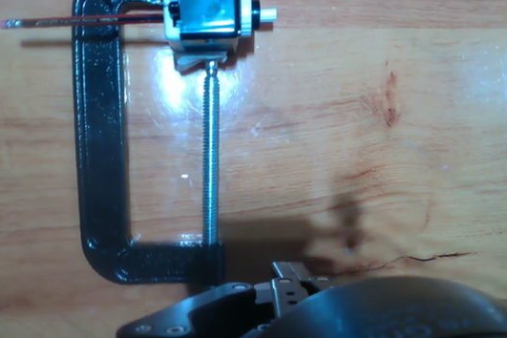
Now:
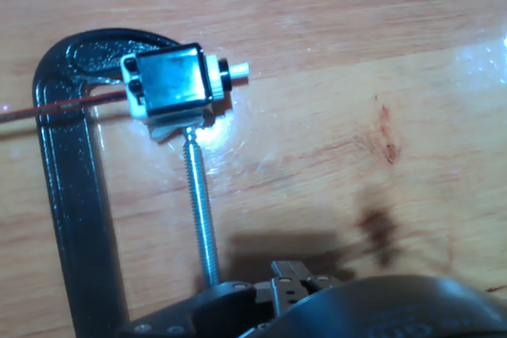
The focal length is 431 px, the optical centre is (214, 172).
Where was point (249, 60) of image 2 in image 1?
[277, 8]
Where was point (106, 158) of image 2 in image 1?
[130, 80]
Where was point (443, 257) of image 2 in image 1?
[420, 218]
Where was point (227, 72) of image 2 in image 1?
[258, 11]
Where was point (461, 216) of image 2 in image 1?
[443, 184]
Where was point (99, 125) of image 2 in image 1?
[129, 47]
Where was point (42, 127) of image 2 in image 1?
[76, 40]
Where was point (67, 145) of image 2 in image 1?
[97, 60]
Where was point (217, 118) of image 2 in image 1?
[238, 59]
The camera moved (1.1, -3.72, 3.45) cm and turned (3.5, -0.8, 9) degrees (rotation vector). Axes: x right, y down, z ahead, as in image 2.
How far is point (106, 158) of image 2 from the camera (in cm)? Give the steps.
Same point in image 1: (130, 80)
Lens distortion: small
With the camera's turn undone = (130, 80) rotated by (-3.5, 0.8, -9) degrees = (126, 121)
Parallax in y = 121 - 158 = -37 px
Pixels from centre = 121 - 172 = -51 px
Depth = (focal length * move down - pixels from centre * move ahead) / parallax = (431 * (-3.72) - (-51) * 3.45) / (-37) = (-1603.32 - (-175.95)) / (-37) = -1427.37 / (-37) = 38.6 cm
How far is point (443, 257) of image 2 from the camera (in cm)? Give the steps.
Same point in image 1: (420, 218)
Lens distortion: small
With the camera's turn undone = (420, 218) rotated by (-3.5, 0.8, -9) degrees = (436, 211)
Parallax in y = 211 - 257 = -46 px
Pixels from centre = 211 - 172 = 39 px
Depth = (focal length * move down - pixels from centre * move ahead) / parallax = (431 * (-3.72) - 39 * 3.45) / (-46) = (-1603.32 - 134.55) / (-46) = -1737.87 / (-46) = 37.8 cm
